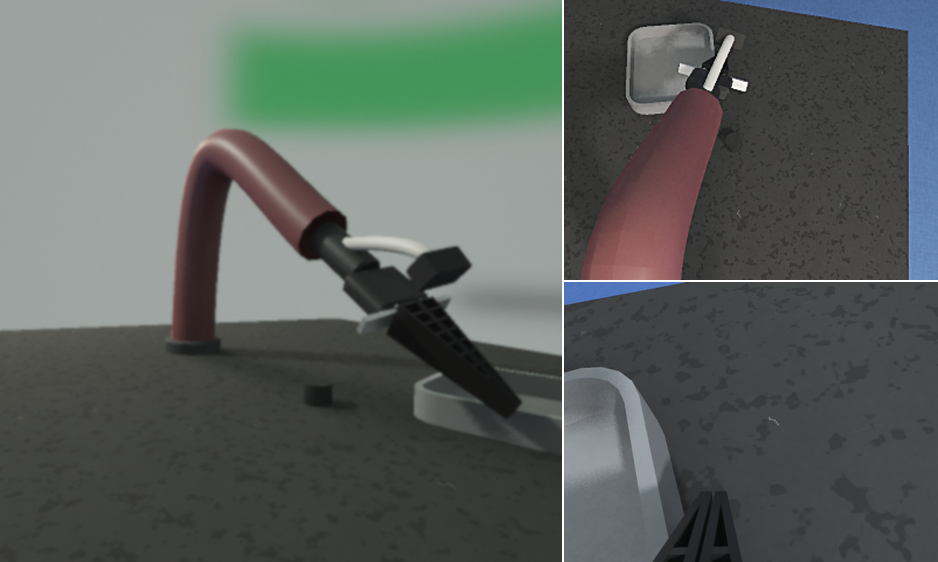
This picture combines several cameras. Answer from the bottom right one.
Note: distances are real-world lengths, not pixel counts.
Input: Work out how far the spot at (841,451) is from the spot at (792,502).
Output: 3.0 centimetres
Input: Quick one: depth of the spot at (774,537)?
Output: 13.4 centimetres
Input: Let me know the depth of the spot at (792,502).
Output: 14.1 centimetres
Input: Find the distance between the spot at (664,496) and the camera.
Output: 12.6 centimetres
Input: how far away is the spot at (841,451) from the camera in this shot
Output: 15.0 centimetres
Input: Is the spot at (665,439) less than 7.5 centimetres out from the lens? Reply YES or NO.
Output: NO
